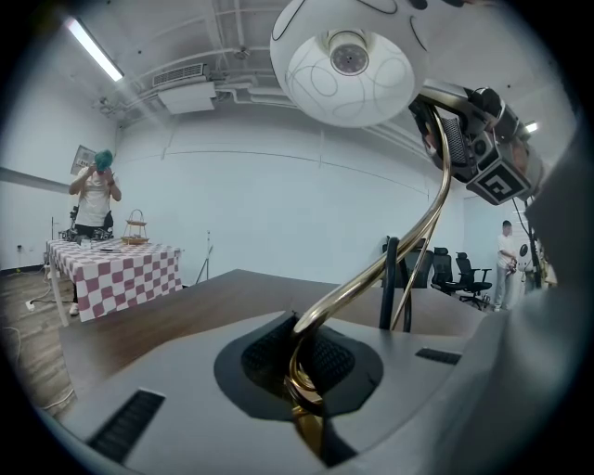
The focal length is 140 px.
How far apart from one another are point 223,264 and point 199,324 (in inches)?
66.65

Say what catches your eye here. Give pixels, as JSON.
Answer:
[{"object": "globe", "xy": [348, 66]}]

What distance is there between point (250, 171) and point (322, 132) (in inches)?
50.44

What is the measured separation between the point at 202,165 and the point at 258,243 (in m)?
1.419

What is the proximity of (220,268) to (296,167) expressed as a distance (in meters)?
1.756

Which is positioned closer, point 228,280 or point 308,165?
point 228,280

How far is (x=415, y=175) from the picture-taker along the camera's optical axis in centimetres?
209.4

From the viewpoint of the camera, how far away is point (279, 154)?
1809mm

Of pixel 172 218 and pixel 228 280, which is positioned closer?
pixel 228 280

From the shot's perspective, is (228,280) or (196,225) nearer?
(228,280)

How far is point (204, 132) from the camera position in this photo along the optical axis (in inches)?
65.37

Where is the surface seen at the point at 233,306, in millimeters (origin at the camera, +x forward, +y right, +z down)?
(379, -187, 209)

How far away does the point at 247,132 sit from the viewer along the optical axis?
1743 millimetres

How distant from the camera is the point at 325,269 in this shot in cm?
192.9

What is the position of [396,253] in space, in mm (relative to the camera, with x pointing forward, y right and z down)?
(81, 67, 11)

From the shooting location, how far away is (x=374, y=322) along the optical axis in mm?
342

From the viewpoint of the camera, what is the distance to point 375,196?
78.33 inches

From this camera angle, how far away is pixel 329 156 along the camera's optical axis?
1888mm
